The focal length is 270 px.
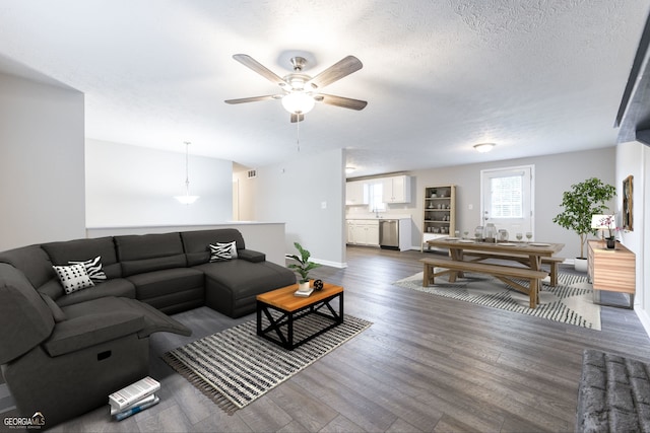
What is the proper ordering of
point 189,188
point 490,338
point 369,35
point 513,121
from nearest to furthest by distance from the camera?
point 369,35, point 490,338, point 513,121, point 189,188

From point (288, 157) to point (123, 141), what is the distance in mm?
3176

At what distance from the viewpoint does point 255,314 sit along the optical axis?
300 cm

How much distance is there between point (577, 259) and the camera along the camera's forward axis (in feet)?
16.9

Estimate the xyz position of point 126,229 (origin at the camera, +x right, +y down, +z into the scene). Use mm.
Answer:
(-2743, 182, 3771)

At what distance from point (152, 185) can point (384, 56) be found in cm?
543

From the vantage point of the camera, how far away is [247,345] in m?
2.33

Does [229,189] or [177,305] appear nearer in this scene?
[177,305]

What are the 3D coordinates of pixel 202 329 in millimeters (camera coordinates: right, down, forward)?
(-1197, 1103, 2670)

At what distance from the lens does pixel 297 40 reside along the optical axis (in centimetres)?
204

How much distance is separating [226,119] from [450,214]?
602 cm

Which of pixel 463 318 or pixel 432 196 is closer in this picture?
pixel 463 318

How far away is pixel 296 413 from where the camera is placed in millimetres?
1571

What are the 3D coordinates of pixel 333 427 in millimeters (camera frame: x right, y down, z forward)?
(46, 1134, 1465)

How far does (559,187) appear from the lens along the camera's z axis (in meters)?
5.86

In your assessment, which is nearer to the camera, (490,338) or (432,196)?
(490,338)

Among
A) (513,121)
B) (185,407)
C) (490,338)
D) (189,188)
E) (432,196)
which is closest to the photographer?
(185,407)

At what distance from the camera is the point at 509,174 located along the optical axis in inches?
256

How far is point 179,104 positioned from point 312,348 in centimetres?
314

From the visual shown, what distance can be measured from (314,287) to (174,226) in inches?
106

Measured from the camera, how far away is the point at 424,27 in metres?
1.89

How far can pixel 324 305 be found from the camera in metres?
3.24

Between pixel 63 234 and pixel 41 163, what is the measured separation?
0.81m
